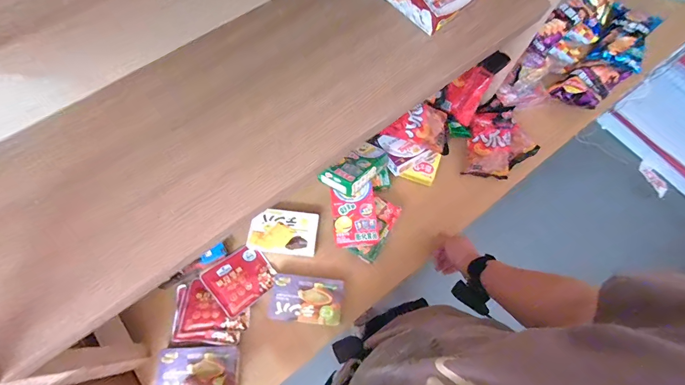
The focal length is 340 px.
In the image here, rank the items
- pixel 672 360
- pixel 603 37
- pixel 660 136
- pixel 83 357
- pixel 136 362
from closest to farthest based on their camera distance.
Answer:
pixel 672 360, pixel 83 357, pixel 136 362, pixel 603 37, pixel 660 136

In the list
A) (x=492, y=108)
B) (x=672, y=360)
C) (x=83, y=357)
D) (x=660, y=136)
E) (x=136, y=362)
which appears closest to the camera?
(x=672, y=360)

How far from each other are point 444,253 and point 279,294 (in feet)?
1.191

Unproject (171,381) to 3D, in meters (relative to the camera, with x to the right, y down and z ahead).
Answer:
(-0.320, 0.355, 0.645)

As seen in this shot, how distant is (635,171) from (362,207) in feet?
5.901

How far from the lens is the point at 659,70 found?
149.7 cm

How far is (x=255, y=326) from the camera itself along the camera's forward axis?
0.708 metres

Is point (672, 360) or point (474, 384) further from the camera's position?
point (474, 384)

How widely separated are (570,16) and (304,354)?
1000 millimetres

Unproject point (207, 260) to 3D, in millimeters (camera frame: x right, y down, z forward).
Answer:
(-287, 144, 732)

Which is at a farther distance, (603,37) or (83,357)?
(603,37)

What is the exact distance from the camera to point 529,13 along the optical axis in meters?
0.642

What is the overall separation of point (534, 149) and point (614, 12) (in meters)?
0.572

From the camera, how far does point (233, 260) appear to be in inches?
29.25

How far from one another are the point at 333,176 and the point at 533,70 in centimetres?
59.3

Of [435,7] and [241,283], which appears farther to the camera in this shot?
[241,283]

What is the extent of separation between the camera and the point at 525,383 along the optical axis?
248 millimetres

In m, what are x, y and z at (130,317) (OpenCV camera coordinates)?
(-0.422, 0.250, 0.686)

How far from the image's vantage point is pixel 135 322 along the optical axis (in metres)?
0.689

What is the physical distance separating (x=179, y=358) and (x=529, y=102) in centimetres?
101.8

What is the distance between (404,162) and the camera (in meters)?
0.762

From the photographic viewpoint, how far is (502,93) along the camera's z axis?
2.955 ft

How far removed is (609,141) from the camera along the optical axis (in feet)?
6.234
